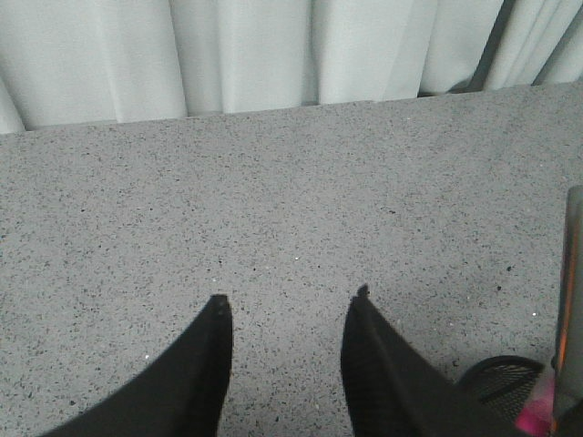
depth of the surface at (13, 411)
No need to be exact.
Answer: 11 inches
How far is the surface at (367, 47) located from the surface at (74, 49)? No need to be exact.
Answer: 11 inches
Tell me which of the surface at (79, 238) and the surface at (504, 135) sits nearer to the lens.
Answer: the surface at (79, 238)
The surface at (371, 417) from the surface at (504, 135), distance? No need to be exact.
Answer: 20 inches
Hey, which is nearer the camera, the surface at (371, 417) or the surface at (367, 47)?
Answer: the surface at (371, 417)
